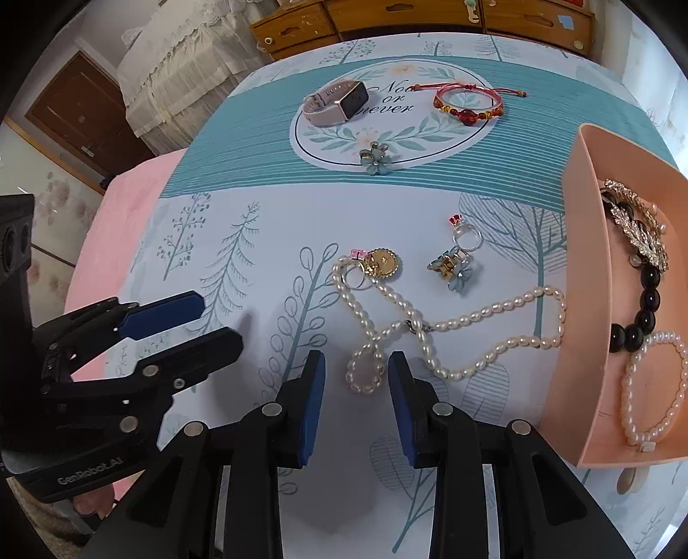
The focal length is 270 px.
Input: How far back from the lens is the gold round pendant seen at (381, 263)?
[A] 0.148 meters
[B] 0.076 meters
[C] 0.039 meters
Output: A
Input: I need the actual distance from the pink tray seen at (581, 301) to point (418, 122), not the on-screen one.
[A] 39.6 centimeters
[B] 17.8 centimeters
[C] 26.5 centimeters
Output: B
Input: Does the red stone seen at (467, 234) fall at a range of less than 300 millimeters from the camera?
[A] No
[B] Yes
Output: B
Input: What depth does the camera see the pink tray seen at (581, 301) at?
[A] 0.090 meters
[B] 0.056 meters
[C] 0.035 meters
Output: A
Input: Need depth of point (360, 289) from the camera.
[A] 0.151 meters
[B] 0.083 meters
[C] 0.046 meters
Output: A
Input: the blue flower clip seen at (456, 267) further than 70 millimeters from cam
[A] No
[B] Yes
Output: B
